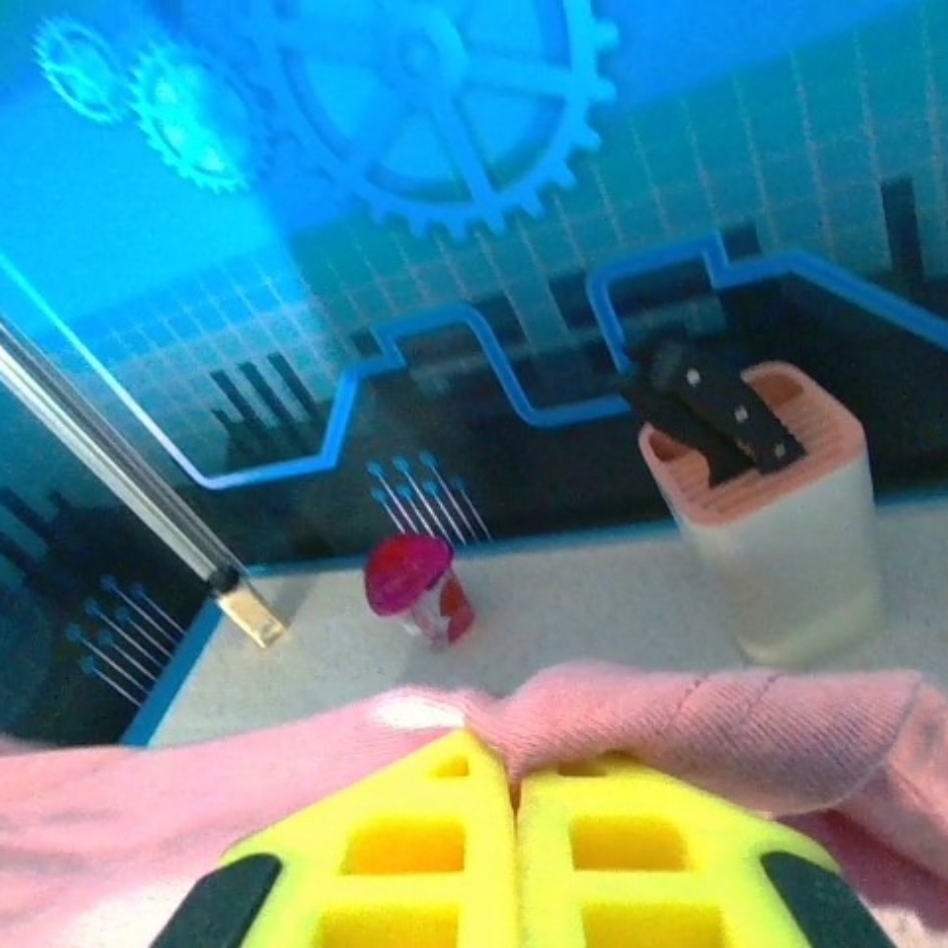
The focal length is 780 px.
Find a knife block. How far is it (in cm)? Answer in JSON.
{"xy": [787, 544], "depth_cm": 52.2}
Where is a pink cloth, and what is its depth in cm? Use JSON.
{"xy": [50, 848], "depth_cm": 15.1}
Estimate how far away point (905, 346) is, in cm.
61.8
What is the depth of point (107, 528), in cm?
96.5
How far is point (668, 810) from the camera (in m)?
0.070
